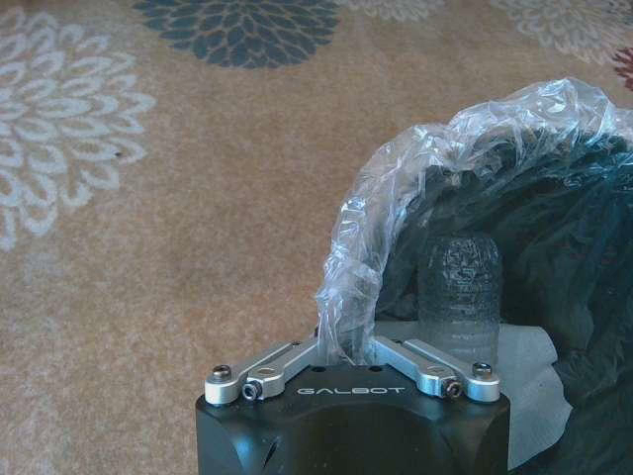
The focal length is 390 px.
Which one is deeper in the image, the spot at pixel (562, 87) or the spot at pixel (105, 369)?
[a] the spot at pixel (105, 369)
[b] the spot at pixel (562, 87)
[a] the spot at pixel (105, 369)
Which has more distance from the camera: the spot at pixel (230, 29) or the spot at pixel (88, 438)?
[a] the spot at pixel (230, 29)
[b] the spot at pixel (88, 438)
[a] the spot at pixel (230, 29)
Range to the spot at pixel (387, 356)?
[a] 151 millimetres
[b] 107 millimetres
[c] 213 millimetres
[a] 151 millimetres
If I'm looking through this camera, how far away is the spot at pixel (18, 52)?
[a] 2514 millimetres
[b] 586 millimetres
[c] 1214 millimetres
[b] 586 millimetres
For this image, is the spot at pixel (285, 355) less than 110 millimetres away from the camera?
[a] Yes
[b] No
[b] No
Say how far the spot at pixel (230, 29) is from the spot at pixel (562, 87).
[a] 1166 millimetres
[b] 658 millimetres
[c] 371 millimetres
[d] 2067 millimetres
[b] 658 millimetres
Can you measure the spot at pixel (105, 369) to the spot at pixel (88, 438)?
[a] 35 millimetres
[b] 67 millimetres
[b] 67 millimetres
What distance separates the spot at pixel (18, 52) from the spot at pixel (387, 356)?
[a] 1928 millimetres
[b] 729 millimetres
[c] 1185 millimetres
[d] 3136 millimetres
[b] 729 millimetres
